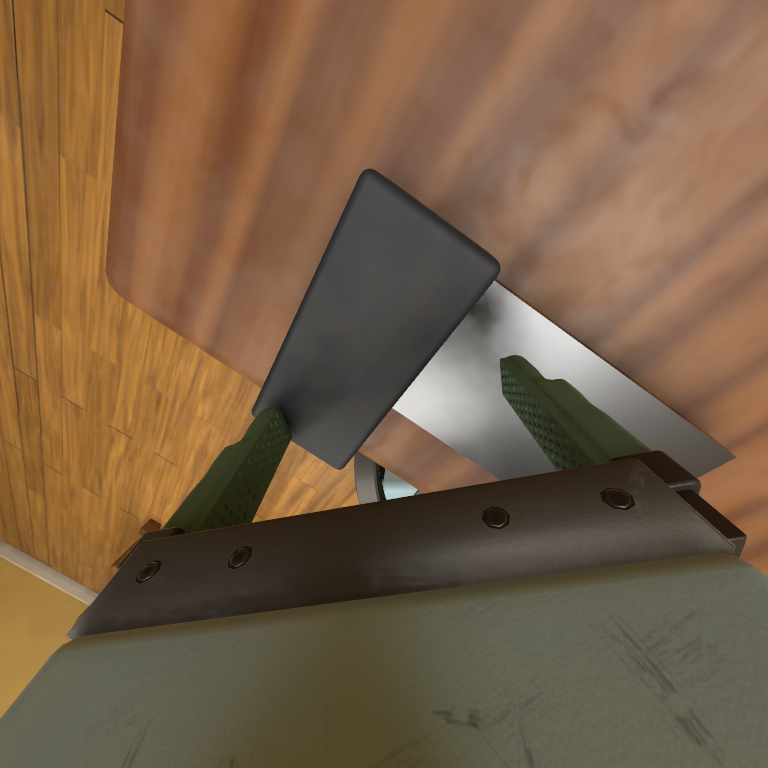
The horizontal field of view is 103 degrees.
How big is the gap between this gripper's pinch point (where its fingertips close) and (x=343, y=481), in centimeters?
137.5

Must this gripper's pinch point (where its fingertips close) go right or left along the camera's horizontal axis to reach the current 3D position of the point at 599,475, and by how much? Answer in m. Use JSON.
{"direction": "right", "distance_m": 0.038}

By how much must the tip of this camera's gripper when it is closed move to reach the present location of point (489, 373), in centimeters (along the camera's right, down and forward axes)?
(6.7, -1.5, 4.6)

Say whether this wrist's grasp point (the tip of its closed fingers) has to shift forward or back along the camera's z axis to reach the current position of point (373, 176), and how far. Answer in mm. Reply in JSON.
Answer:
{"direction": "back", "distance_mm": 51}

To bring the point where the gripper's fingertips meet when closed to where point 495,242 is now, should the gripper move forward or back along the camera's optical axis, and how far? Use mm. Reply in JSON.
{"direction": "forward", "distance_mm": 34}

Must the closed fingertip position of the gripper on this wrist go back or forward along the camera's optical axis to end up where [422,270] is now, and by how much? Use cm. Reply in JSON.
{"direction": "back", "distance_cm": 4.1}

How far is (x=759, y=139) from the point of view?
0.472 feet

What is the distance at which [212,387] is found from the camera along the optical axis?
1350mm

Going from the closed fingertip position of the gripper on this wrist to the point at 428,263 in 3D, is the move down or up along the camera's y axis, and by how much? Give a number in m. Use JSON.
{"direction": "up", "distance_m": 0.052}

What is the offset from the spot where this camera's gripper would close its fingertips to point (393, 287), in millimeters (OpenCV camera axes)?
(1, -45, -36)

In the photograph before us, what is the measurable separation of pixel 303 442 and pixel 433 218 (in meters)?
0.12

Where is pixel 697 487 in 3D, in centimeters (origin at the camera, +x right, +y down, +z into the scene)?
(6.6, 2.2, 6.4)

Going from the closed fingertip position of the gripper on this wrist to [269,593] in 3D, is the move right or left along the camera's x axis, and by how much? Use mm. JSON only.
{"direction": "left", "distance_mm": 22}

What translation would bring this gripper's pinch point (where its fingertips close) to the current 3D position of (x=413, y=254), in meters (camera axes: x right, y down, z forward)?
(0.008, -0.055, -0.043)

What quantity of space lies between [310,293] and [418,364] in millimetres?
54

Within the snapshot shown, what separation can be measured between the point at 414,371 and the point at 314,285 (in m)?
0.05

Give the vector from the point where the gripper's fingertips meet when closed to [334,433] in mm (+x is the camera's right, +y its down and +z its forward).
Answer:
(-28, 17, 3)

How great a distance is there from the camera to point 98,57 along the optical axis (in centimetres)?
87.1

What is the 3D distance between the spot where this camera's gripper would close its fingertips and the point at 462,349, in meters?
0.07

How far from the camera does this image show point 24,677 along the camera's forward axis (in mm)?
2404
